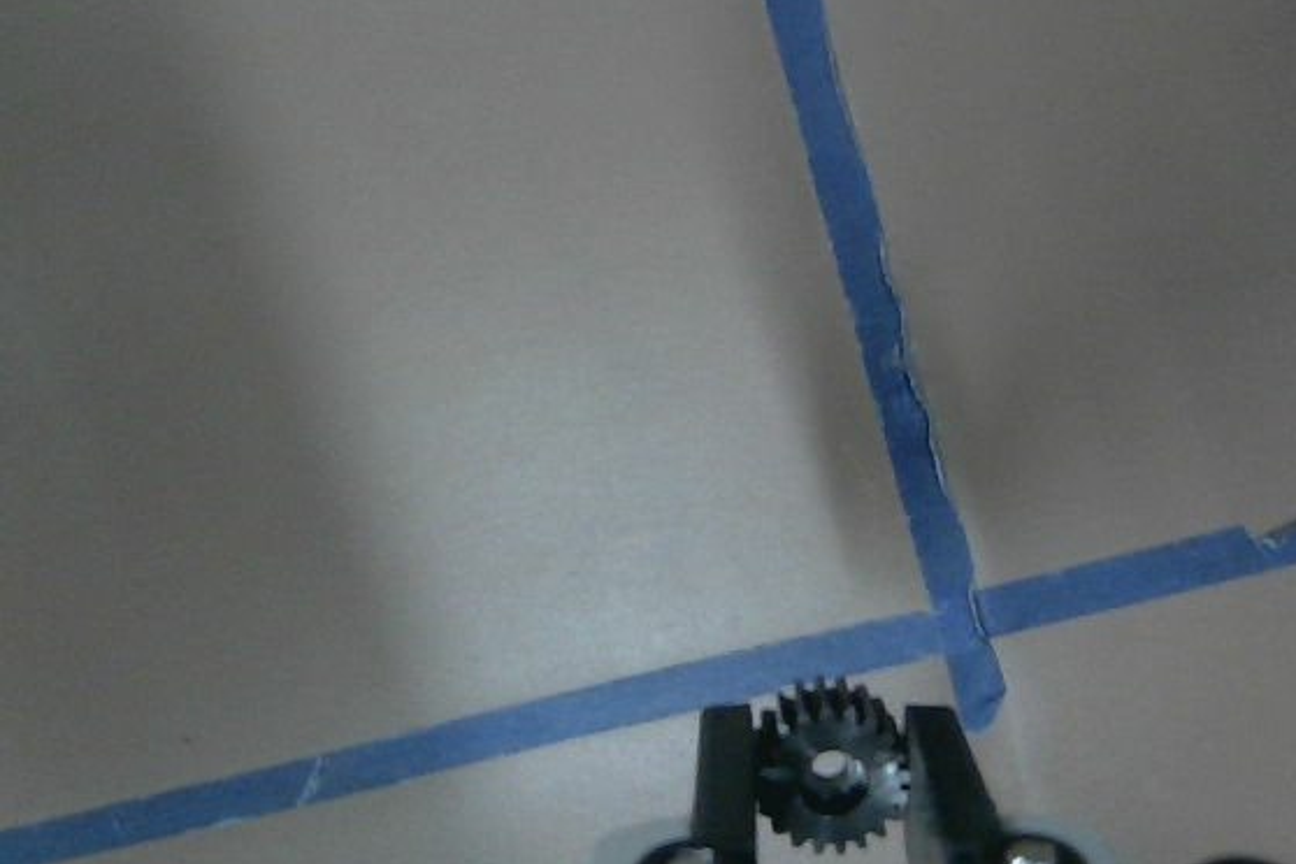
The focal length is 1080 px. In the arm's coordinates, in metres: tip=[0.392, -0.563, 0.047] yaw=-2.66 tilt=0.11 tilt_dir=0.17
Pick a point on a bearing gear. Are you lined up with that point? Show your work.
Bearing gear: pixel (832, 762)
Spot straight below the gripper: (827, 774)
Offset right in the picture ≈ 0.001 m
Offset up in the picture ≈ 0.008 m
Picture right, in the arm's axes = (cos(yaw), sin(yaw)) = (cos(-2.66), sin(-2.66)) = (-0.886, -0.463)
Picture up, in the arm's axes = (-sin(yaw), cos(yaw)) = (0.463, -0.886)
Move = offset right × picture right + offset up × picture up = 0.001 × (-0.886, -0.463) + 0.008 × (0.463, -0.886) = (0.003, -0.008) m
Target = tip + move = (0.392, -0.563) + (0.003, -0.008) = (0.395, -0.571) m
Distance to move = √(0.003² + (-0.008)²) = 0.009 m
Lined up (within 0.02 m)? 0.009 < 0.02, so yes
